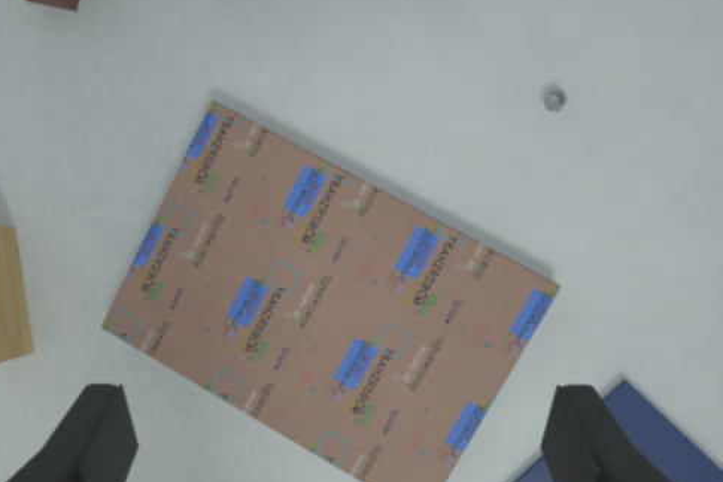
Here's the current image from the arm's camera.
Operator: Exercise: find the lateral displacement from the fingertips to the book. I need it in cm.
Robot: Left by 0.7 centimetres.
Operator: Do you need to move left to be aligned with the nut?
A) No
B) Yes
Robot: A
Operator: How far away along the pointing direction is the nut from the gripper fingertips?
A) 20.8 centimetres
B) 90.6 centimetres
C) 43.4 centimetres
Robot: A
Operator: Relative to where the hand is now, is pixel x=23, y=238 left or right?
A) left
B) right
Robot: A
Operator: Pixel x=579, y=52 is to the right of the end effector, true?
A) Yes
B) No
Robot: A
Operator: What's the sideways correction so the jaws line up with pixel x=677, y=381?
A) left by 17.1 centimetres
B) right by 17.1 centimetres
Robot: B
